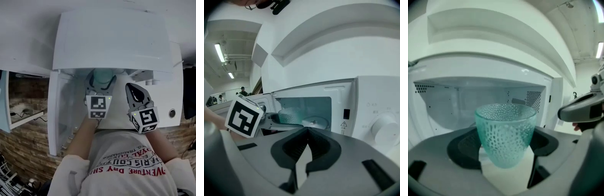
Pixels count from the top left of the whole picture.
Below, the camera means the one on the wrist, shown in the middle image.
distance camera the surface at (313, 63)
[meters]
0.415 meters

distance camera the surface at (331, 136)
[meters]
0.060 meters

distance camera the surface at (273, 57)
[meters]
0.586 meters

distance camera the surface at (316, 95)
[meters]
0.129 meters

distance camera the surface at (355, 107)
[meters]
0.062 meters

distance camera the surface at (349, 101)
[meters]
0.083 meters

